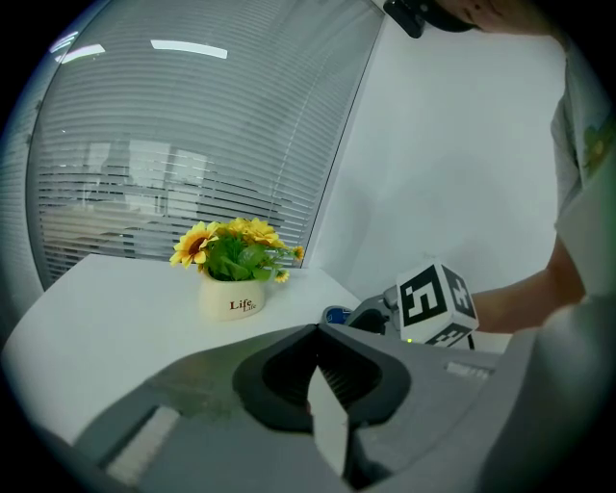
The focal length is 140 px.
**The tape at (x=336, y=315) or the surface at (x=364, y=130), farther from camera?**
the surface at (x=364, y=130)

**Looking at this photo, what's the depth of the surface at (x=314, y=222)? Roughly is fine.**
506 mm

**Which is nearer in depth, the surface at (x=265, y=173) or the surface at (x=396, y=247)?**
the surface at (x=265, y=173)

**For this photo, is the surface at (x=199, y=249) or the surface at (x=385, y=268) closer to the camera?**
the surface at (x=199, y=249)

